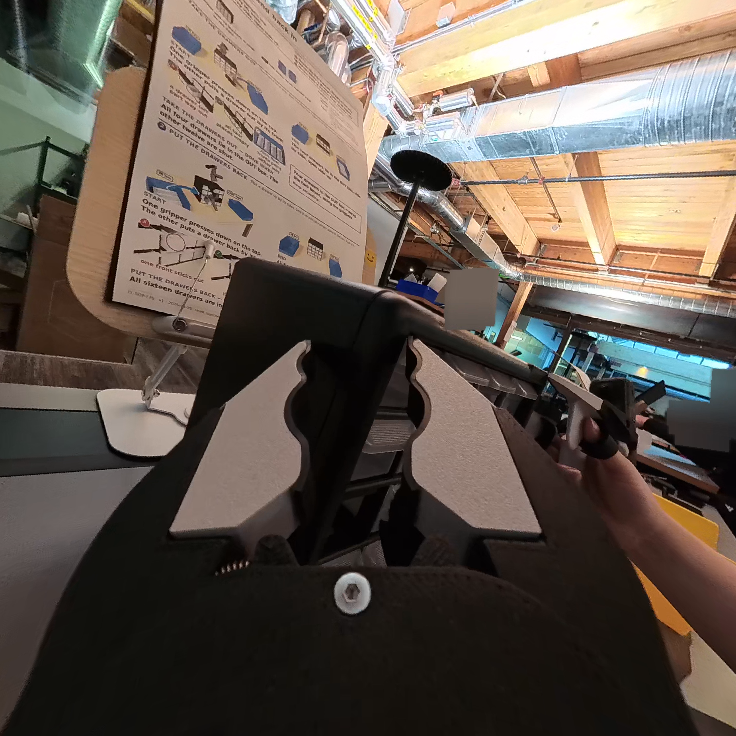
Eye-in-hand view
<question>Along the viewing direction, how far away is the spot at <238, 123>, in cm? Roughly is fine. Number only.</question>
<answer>34</answer>
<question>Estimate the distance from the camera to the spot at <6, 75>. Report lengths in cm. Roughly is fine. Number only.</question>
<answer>399</answer>
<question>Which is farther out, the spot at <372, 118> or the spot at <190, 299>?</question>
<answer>spot at <372, 118></answer>
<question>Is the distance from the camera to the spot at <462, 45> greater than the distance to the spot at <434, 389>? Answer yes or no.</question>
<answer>yes</answer>
